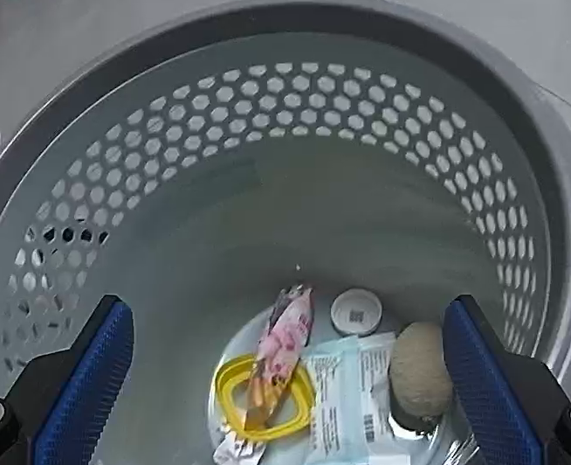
Q: Which has the lower depth value, the point at (383,295) or the point at (500,159)?
A: the point at (500,159)
Q: Say how far the perforated grey basket at (565,145) is from the point at (49,286). Answer in inches. Roughly is fine.
A: 10in
Q: Which sits closer to the camera, the point at (512,204) or the perforated grey basket at (565,145), in this frame?
A: the perforated grey basket at (565,145)
Q: From where this photo was taken, how far away is the point at (562,403)? Answer in inches. Roughly is fine.
A: 3in
Q: Can you tell how much farther the camera is from the point at (414,371) than from the point at (49,286)? Answer in inches. Roughly is fine.
A: 3in
Q: I'd like the distance from the camera to the point at (159,332). Answer in inches. Roughly is fine.
A: 14in
